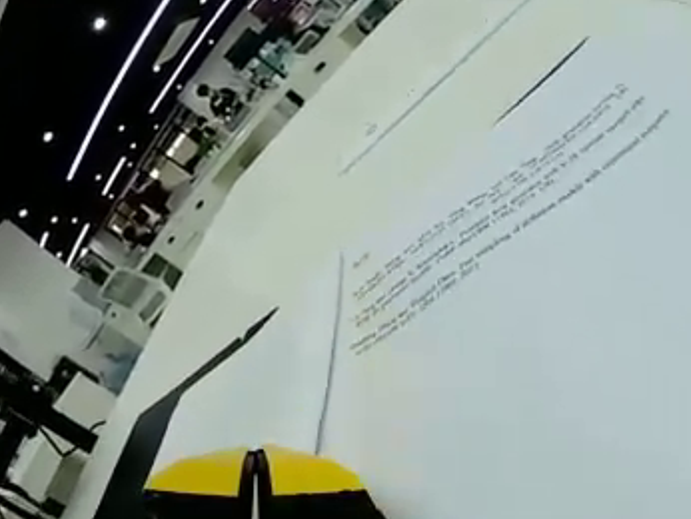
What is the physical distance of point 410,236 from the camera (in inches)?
7.47

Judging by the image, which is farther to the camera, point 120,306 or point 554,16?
point 120,306

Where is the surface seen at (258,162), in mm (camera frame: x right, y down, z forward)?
(-194, -223, 937)

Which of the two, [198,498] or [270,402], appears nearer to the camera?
[198,498]

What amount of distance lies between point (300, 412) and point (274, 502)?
0.276 ft

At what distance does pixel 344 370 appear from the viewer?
159 mm

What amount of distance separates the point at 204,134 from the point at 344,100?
5028 millimetres

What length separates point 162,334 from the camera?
548 millimetres

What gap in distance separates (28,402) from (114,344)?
361.8 cm

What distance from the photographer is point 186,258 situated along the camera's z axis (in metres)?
2.703

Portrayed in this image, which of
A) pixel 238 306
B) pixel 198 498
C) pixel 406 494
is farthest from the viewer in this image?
pixel 238 306

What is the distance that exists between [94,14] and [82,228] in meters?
2.700

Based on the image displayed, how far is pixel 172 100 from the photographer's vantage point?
5.184 metres

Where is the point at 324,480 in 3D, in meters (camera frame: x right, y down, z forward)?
(-0.003, 0.051, 0.090)

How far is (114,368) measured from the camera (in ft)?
11.422

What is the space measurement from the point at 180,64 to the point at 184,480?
20.404 feet

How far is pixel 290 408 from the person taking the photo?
0.560ft

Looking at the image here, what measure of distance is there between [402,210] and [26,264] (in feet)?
16.080

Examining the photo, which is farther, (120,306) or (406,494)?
(120,306)

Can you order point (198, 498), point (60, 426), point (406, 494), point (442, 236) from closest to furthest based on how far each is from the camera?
point (198, 498) → point (406, 494) → point (442, 236) → point (60, 426)

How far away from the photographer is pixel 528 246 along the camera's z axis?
0.402ft

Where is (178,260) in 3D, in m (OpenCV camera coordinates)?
(-1.131, 0.004, 2.721)

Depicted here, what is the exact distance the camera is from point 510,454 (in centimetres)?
8.4
